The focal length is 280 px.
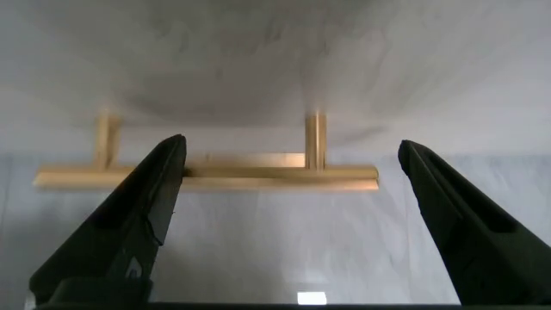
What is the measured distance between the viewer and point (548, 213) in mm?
376
